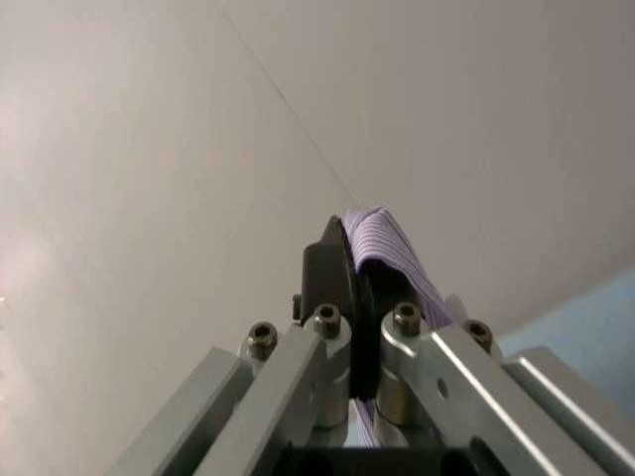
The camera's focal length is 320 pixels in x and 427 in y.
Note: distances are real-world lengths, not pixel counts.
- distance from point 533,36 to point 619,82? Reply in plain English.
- roughly 0.111 m
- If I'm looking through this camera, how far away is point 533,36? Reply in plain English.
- I'd estimate 0.435 m.
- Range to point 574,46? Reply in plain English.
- 0.418 m from the camera.
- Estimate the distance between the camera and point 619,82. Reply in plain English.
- The depth is 0.409 m.
